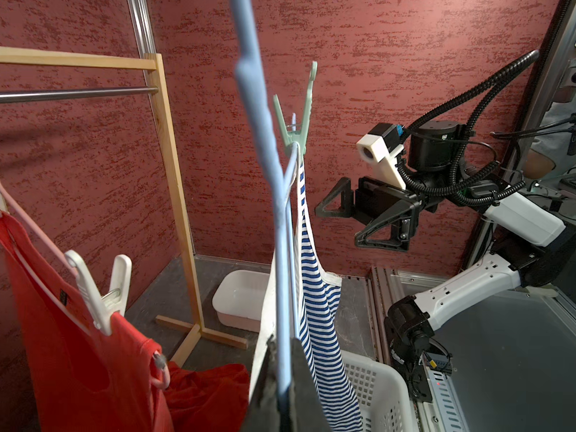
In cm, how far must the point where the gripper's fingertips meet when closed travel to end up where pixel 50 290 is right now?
33.8

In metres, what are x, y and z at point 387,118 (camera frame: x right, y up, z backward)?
(0.276, 0.254, -0.678)

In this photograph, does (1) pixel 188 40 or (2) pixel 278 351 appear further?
(1) pixel 188 40

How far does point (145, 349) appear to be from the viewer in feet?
0.540

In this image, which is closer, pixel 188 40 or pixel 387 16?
pixel 387 16

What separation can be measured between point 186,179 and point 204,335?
1.670ft

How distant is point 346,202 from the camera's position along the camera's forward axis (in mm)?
404

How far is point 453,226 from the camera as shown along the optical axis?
780 mm

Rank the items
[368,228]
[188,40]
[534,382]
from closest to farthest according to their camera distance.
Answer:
[368,228] < [534,382] < [188,40]

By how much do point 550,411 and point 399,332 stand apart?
34.0 cm

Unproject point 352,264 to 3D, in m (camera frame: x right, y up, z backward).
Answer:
(0.239, -0.167, -0.904)

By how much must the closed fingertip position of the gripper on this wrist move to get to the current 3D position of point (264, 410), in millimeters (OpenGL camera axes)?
(-5, 3, 33)

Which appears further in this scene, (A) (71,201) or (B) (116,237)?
(B) (116,237)

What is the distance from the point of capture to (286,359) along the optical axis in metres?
0.074

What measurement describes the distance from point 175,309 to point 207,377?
0.244m

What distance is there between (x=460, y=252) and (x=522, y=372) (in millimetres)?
329

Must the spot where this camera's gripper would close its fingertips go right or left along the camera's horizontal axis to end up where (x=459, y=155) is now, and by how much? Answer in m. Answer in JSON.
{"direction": "right", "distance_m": 0.244}

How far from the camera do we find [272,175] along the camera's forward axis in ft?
0.215

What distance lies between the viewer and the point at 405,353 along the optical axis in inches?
21.29

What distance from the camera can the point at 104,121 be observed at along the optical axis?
1.958ft

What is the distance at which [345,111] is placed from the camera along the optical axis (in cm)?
68.8

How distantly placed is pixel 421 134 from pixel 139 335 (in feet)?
1.271

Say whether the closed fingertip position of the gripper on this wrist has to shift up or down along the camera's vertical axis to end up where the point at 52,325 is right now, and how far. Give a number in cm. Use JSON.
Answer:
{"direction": "down", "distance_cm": 9.4}

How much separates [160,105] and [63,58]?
0.145 metres

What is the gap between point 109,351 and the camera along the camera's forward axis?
19.0 cm

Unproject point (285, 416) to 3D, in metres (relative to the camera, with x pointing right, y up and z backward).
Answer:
(-0.001, -0.050, -0.065)

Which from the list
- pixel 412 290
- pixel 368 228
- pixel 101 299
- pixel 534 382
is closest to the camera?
pixel 101 299
